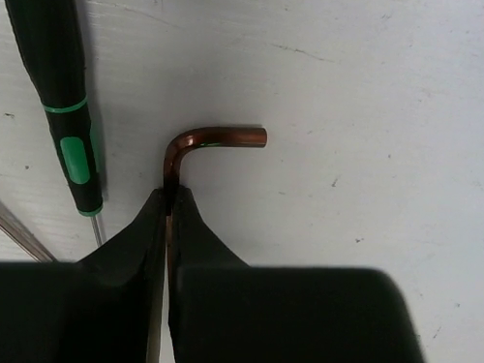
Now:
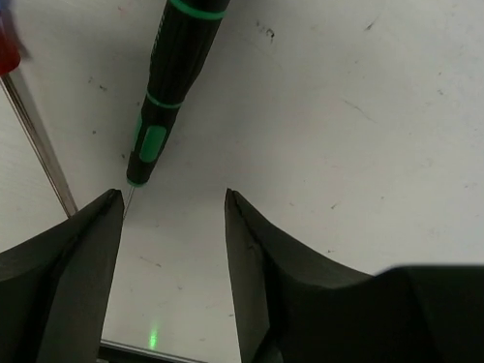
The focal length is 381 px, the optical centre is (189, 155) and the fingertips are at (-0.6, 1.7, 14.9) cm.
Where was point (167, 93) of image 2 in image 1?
[55, 95]
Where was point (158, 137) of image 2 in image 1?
[78, 151]
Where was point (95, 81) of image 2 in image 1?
out of view
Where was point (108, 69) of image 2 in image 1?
[5, 92]
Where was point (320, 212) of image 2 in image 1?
[321, 194]
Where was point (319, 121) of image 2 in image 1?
[262, 81]
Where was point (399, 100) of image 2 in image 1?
[345, 24]
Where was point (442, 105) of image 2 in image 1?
[405, 12]
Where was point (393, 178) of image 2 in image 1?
[391, 127]
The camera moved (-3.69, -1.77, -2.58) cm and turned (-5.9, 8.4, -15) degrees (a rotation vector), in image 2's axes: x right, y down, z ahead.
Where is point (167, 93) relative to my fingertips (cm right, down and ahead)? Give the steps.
In image 1: (55, 95)
Lens distortion: small
Corrected for the turn = (55, 95) rotated by (5.9, -8.4, 15) degrees = (12, 5)
Disparity in x = 12 - 167 = -155 px
Pixels from centre = 12 - 189 = -177 px
Depth = (focal length × move right - pixels from centre × move ahead) / disparity = (381 × (-3.69) - (-177) × (-2.58)) / (-155) = (-1405.89 - 456.66) / (-155) = -1862.55 / (-155) = 12.0 cm
Right of the camera = (x - centre x) × depth / focal length = (167 - 189) × 12.0 / 381 = -0.7 cm
Down from the camera = (y - centre y) × depth / focal length = (93 - 155) × 12.0 / 381 = -2.0 cm
From the fingertips = (right, down, depth) - fingertips = (-0.7, -2.0, 12.0) - (-0.6, 1.7, 14.9) = (-0.1, -3.7, -2.9) cm
Between the fingers? no
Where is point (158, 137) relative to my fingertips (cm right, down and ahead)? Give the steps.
In image 1: (78, 151)
Lens distortion: small
Corrected for the turn = (78, 151) rotated by (5.9, -8.4, 15) degrees = (24, 72)
Disparity in x = 24 - 158 = -134 px
Pixels from centre = 24 - 189 = -165 px
Depth = (focal length × move right - pixels from centre × move ahead) / disparity = (381 × (-3.69) - (-165) × (-2.58)) / (-134) = (-1405.89 - 425.7) / (-134) = -1831.59 / (-134) = 13.7 cm
Right of the camera = (x - centre x) × depth / focal length = (158 - 189) × 13.7 / 381 = -1.1 cm
Down from the camera = (y - centre y) × depth / focal length = (137 - 155) × 13.7 / 381 = -0.6 cm
From the fingertips = (right, down, depth) - fingertips = (-1.1, -0.6, 13.7) - (-0.6, 1.7, 14.9) = (-0.5, -2.3, -1.2) cm
Between the fingers? no
